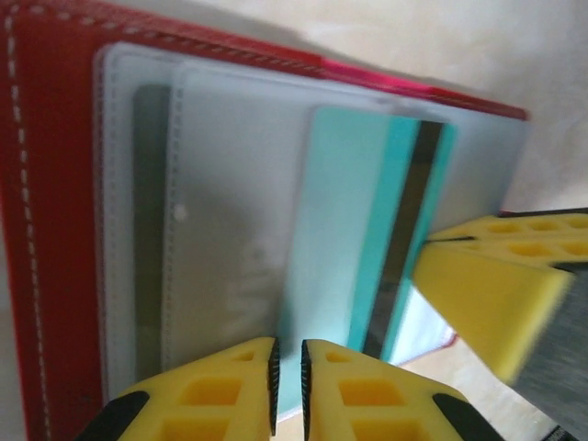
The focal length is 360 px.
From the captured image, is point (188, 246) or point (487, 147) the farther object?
point (487, 147)

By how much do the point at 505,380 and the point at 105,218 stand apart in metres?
0.106

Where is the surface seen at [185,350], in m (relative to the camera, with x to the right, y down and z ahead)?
(-0.023, 0.028, 0.081)

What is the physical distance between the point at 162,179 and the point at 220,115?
0.016 m

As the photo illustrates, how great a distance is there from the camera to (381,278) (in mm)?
112

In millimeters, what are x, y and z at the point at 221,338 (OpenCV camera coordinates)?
(-16, 27, 85)

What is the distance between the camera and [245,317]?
0.087 metres

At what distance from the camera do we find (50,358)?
0.223 feet

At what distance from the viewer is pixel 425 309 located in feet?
0.444

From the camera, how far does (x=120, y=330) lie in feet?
0.236

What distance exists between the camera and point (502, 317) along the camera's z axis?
94 millimetres

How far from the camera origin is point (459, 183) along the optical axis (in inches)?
4.85

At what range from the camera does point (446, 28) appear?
0.104 metres

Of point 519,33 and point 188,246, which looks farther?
point 519,33

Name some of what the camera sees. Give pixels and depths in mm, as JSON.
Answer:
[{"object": "teal card", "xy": [367, 231], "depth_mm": 101}]

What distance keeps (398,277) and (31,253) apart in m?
0.098

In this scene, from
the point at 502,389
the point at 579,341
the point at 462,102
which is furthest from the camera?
the point at 502,389

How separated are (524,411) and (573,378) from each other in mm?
255
